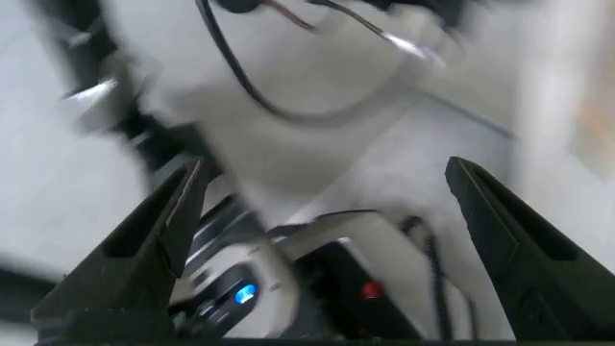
> What's the distance from my viewpoint to point <290, 219>? Round it.
42in
> What's the distance from my viewpoint to point <334, 126>? Round it.
36in
> What's the distance from my viewpoint to point <264, 123>? Round it.
32in
> What's the distance from my viewpoint to point <127, 27>? Round it.
23in
> What's the distance from my viewpoint to point <364, 49>? Round it.
32in
